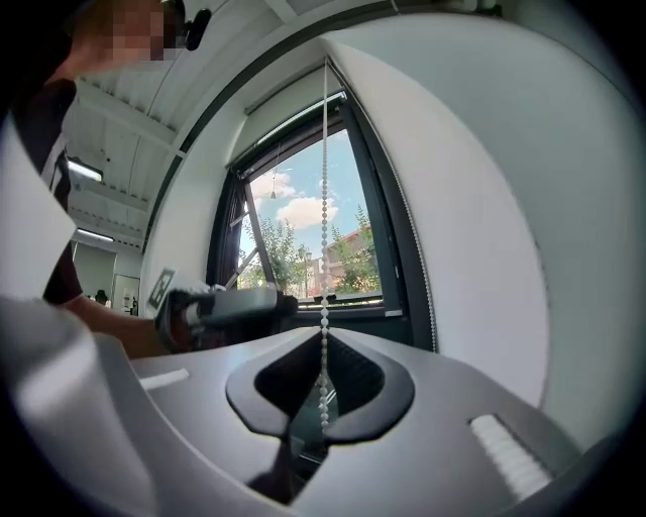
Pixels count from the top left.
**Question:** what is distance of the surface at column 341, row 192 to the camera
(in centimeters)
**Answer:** 57.2cm

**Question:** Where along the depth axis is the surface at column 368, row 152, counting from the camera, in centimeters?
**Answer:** 36.0cm

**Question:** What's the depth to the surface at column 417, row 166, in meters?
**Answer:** 0.253m

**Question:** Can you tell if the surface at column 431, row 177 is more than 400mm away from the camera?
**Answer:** No

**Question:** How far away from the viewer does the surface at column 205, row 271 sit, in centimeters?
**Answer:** 53.4cm

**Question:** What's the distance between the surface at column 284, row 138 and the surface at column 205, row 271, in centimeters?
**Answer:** 66.5cm

